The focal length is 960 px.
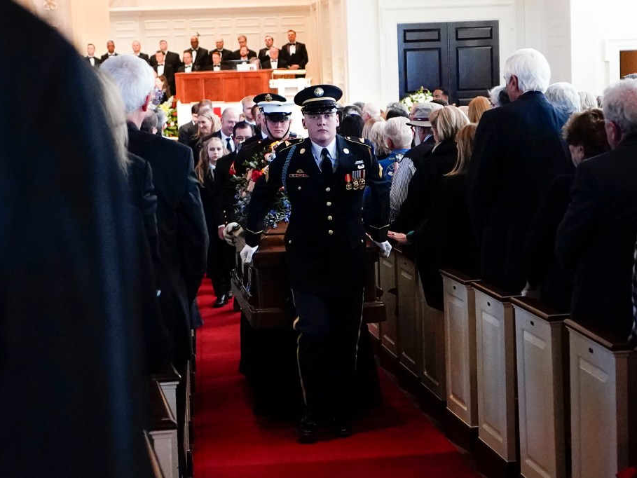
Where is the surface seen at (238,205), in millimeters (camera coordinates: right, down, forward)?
(-520, -217, 6217)

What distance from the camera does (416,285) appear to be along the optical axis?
5.94 m

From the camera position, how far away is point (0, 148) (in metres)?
0.54

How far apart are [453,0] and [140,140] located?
16.0 m

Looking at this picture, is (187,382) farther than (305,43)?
No

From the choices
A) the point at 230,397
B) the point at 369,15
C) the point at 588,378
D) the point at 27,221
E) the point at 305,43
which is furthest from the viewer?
the point at 305,43

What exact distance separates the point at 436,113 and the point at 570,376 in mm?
2102

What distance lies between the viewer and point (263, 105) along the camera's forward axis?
6.76 meters

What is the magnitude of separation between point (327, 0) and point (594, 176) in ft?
62.8

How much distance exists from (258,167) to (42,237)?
550 cm

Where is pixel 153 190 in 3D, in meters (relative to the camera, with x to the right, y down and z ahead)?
(-0.65, -0.19, 3.77)

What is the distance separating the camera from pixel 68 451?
565mm

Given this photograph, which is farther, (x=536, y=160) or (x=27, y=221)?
(x=536, y=160)

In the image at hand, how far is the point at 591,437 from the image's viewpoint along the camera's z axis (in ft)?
11.7

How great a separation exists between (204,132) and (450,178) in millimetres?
5297

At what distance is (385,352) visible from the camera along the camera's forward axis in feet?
22.9

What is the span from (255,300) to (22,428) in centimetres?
517

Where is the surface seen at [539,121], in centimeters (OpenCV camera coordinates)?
(109, -58, 474)

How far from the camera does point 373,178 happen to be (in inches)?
212

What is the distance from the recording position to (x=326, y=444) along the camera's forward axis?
17.9ft

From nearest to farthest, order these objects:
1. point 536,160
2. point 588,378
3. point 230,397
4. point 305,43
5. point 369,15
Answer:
1. point 588,378
2. point 536,160
3. point 230,397
4. point 369,15
5. point 305,43

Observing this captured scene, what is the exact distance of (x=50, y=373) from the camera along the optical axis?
0.56 m

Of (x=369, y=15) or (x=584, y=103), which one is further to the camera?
(x=369, y=15)
